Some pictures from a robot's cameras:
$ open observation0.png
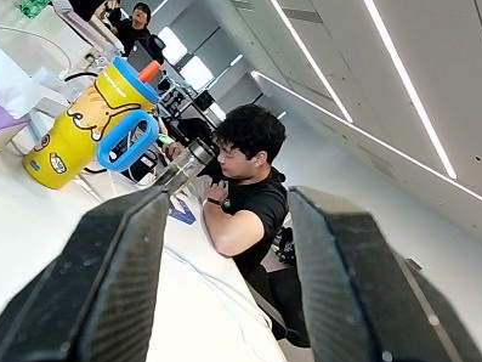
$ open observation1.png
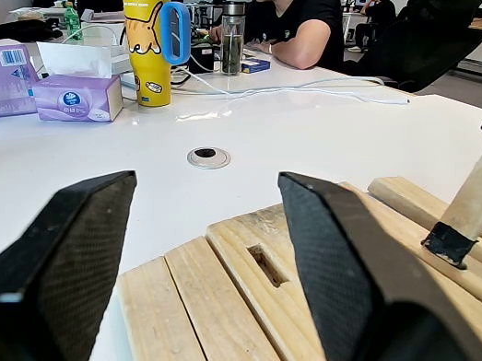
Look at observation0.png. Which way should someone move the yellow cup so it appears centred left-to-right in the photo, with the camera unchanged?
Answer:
Right
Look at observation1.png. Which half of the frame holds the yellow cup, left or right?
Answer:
Left
